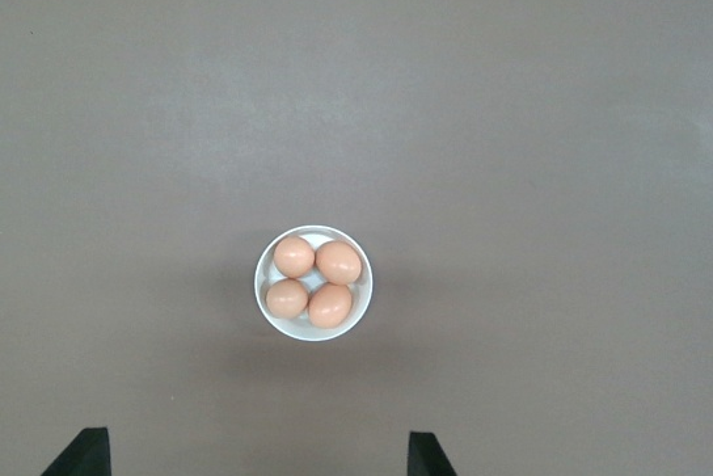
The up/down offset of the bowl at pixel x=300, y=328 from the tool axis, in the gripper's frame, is 56 mm down.
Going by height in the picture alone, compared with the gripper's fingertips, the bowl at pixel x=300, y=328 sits higher.
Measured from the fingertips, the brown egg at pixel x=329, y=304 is 355 mm away.
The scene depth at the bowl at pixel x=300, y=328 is 528 mm.
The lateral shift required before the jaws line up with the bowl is 18 mm to the right.
